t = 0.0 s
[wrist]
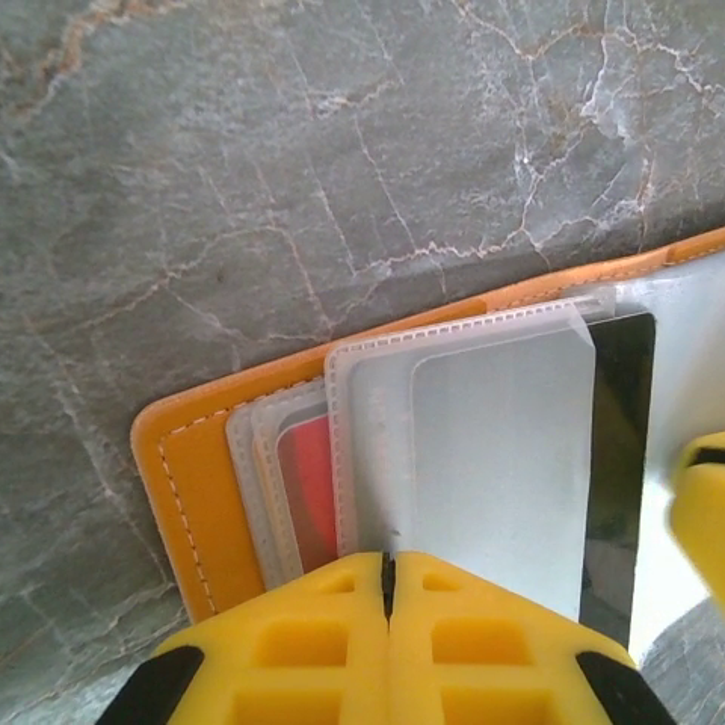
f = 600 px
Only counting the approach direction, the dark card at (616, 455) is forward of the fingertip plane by 2.8 cm.
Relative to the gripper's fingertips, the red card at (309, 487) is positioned 1.2 cm to the left, 1.7 cm up and 0.3 cm forward.
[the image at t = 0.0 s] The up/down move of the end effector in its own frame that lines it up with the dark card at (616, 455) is 0.6 cm up.
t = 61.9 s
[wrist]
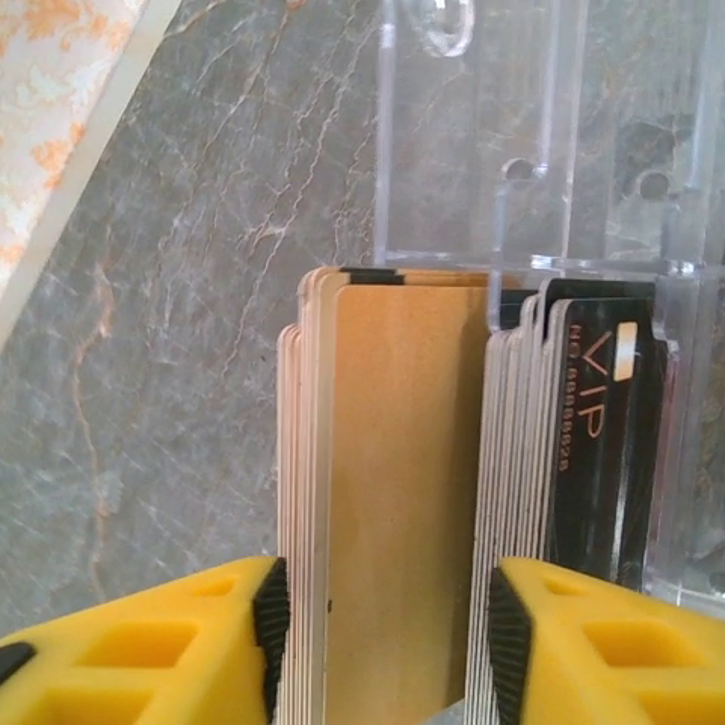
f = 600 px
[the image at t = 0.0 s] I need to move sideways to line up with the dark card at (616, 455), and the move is 4.5 cm to the right.
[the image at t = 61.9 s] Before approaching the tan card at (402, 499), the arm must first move 0.3 cm to the right and 0.7 cm up.
